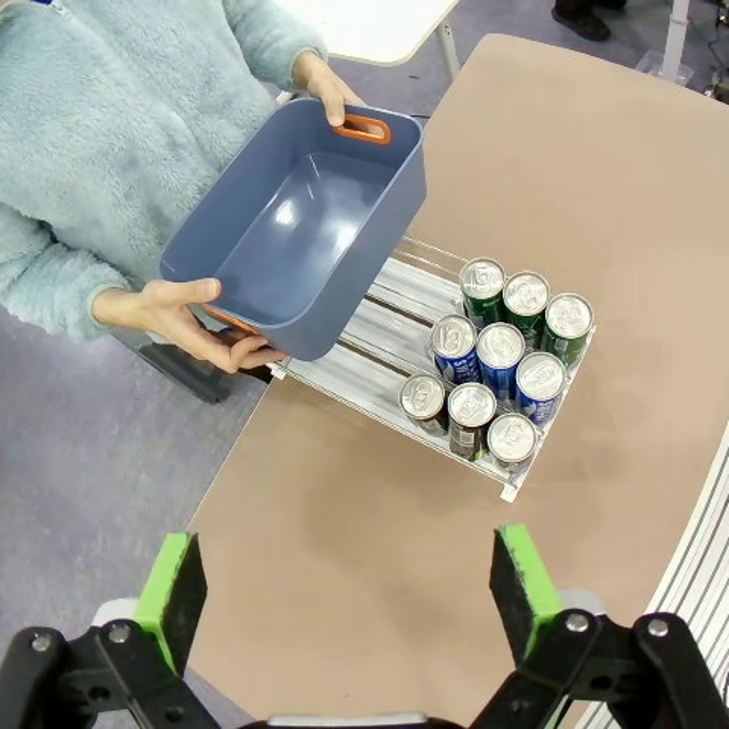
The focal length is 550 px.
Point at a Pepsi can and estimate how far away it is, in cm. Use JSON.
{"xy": [453, 334], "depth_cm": 58.4}
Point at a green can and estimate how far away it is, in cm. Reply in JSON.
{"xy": [483, 274], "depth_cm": 54.4}
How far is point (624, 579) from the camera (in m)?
0.57
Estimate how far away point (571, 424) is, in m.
0.65
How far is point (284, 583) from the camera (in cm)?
69.4
